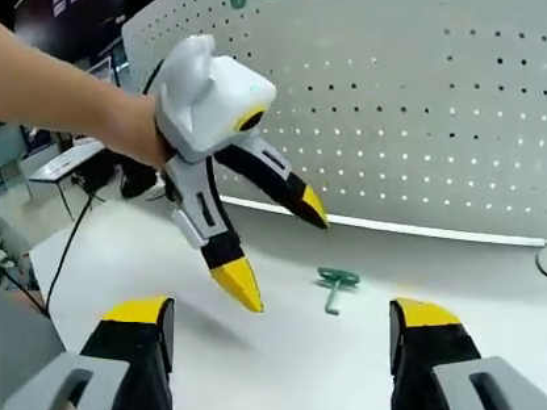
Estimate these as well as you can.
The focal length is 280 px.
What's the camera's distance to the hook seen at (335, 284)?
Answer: around 10.6 inches
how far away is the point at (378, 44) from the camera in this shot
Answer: around 8.8 inches
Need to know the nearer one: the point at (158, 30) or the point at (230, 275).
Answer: the point at (230, 275)
